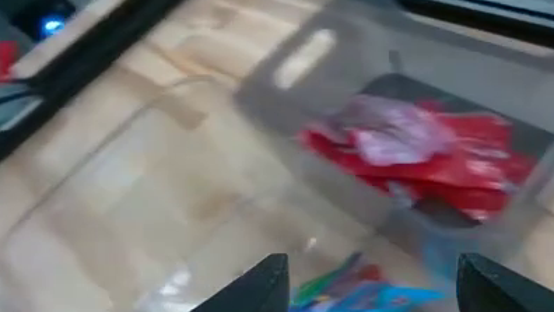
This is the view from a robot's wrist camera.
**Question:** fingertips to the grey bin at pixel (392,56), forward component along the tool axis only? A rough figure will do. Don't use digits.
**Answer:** twenty-nine centimetres

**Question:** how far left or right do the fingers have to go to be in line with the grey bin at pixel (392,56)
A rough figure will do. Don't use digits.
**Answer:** right: three centimetres

